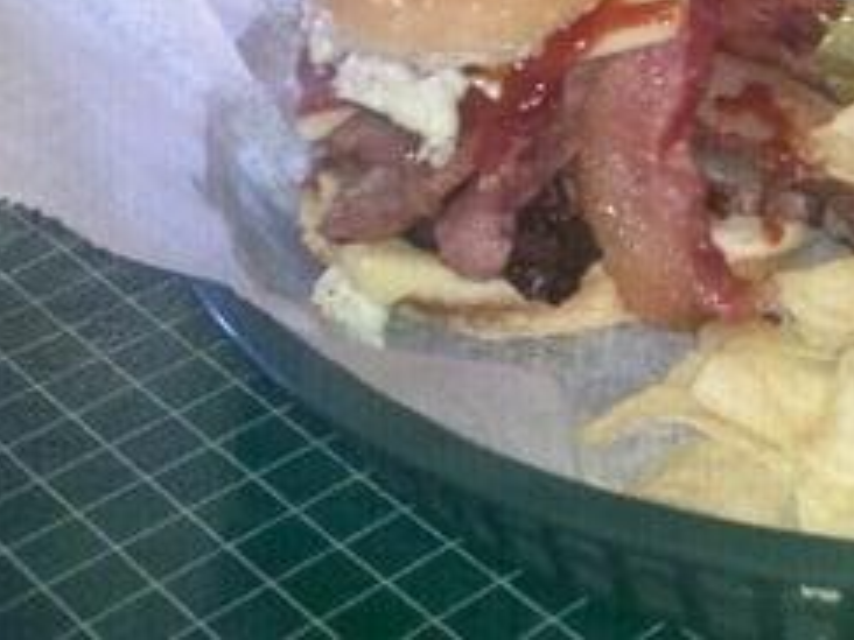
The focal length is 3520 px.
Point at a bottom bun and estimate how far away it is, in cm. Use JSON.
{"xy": [495, 299], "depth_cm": 67.7}
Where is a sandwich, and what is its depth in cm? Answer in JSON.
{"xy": [551, 19], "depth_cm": 68.1}
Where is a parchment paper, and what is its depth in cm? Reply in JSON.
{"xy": [204, 138], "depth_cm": 68.7}
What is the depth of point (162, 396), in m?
0.651
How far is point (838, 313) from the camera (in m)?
0.638
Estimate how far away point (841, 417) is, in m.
0.594
